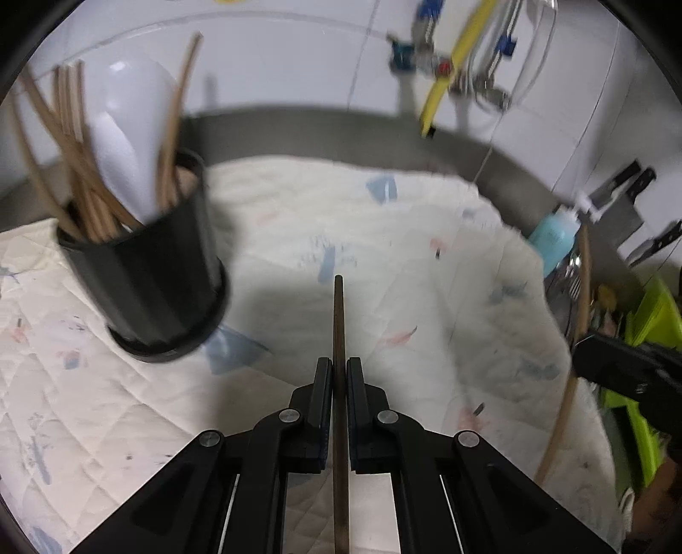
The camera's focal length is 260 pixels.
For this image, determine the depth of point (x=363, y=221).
Depth: 30.1 cm.

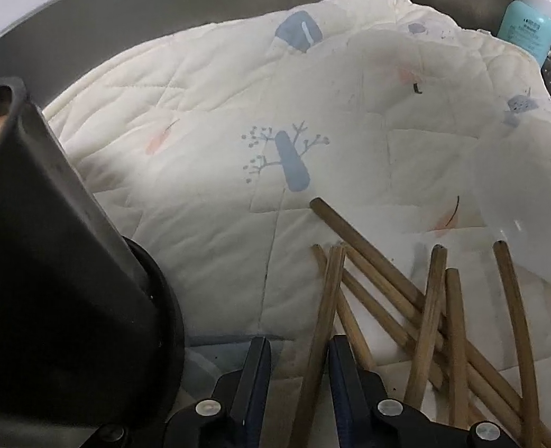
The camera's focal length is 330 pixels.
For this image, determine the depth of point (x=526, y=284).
Depth: 13.8 cm.

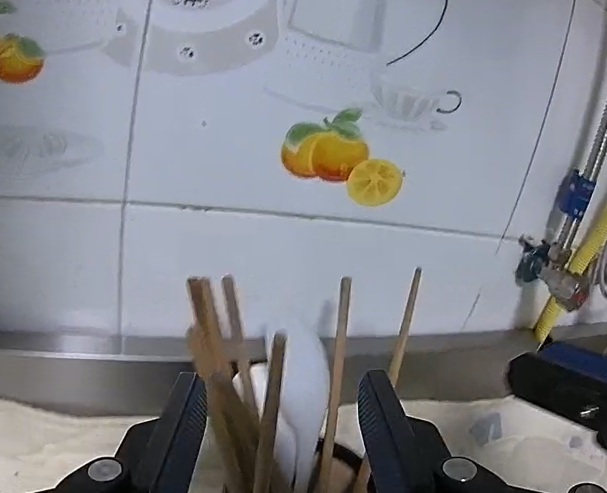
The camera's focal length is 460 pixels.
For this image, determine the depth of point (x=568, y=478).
Depth: 42.1 cm.

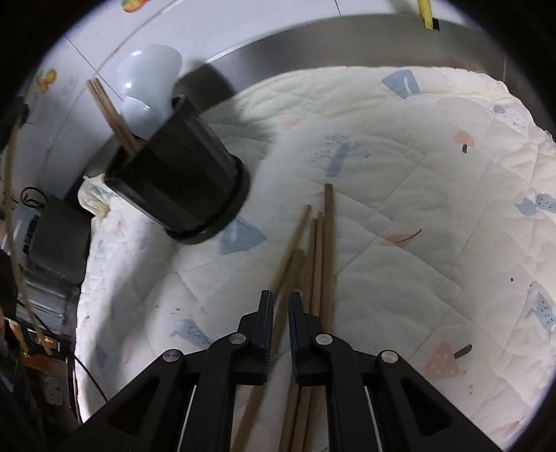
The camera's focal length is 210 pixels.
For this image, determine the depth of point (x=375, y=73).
Depth: 18.1 cm.

